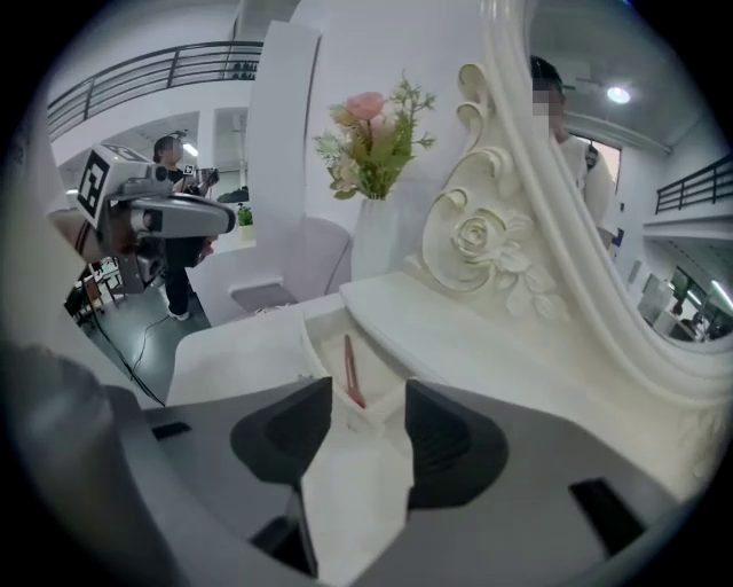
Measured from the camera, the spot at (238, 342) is 24.8 centimeters away.
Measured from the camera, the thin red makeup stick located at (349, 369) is 21.1 centimeters away.
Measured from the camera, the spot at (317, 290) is 56.8 centimeters away.
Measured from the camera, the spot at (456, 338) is 17.5 centimeters away.
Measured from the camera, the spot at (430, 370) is 14.0 centimeters away.
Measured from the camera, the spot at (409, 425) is 9.6 centimeters away.
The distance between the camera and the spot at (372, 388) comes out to 20.2 centimeters.
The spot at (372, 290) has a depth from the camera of 25.2 centimeters.
